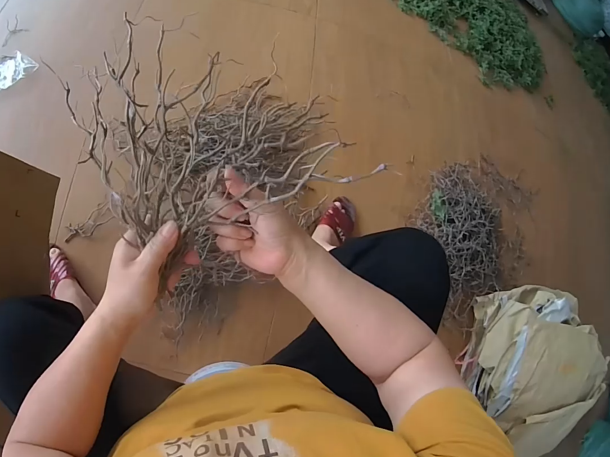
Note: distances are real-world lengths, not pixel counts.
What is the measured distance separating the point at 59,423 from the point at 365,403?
1.234 feet

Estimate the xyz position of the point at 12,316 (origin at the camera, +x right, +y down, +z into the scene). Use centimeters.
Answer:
(-36.7, 11.7, 31.7)

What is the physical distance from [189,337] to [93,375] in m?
0.502

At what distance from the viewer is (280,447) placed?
258mm

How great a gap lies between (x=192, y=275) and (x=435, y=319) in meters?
0.537

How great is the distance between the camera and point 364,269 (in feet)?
1.682

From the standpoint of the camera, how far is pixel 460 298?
3.269 ft

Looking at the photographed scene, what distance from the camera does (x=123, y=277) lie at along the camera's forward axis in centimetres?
30.7

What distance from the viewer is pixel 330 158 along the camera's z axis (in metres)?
0.980

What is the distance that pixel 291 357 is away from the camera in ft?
1.748

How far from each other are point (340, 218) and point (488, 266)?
55.4 centimetres

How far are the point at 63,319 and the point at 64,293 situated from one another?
0.382 m

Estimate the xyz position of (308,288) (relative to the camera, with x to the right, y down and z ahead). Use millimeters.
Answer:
(5, 66, 381)

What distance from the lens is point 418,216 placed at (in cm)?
100.9

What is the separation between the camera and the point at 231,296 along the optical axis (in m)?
0.817

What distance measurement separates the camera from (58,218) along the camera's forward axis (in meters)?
0.718

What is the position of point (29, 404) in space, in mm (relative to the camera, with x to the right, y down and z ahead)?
(-278, 194, 245)

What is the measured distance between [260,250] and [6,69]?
3.467 ft
